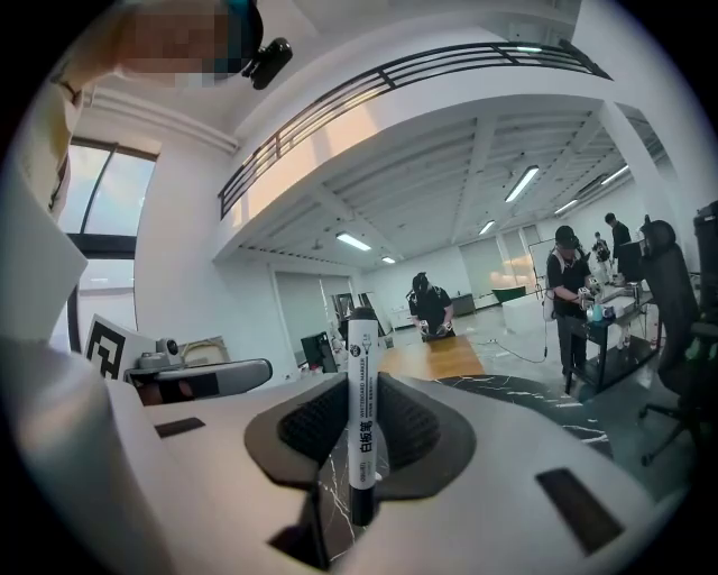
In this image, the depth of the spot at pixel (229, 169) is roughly 8.8ft.
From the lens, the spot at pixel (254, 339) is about 8.9ft away.
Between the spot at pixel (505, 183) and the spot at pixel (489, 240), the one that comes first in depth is the spot at pixel (505, 183).
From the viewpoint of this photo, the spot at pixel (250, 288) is 9.6ft away.
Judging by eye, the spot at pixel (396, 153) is 5.3ft from the camera.
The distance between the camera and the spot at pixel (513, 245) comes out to 16.3ft.
